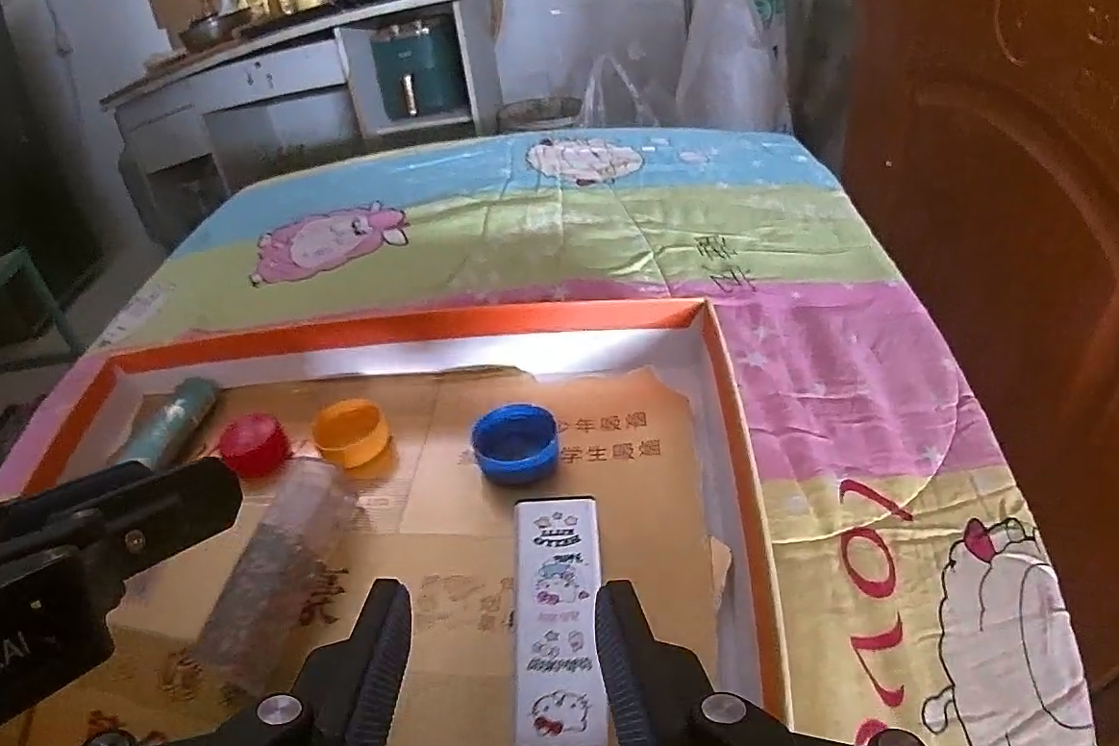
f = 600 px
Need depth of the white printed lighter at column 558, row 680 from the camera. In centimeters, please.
roughly 14.6 cm

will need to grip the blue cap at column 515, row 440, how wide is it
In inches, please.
roughly 1.2 in

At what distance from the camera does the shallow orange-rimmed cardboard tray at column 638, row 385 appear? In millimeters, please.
roughly 230 mm

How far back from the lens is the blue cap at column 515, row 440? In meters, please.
roughly 0.210 m

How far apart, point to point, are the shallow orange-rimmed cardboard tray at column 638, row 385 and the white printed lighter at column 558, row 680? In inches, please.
roughly 4.9 in

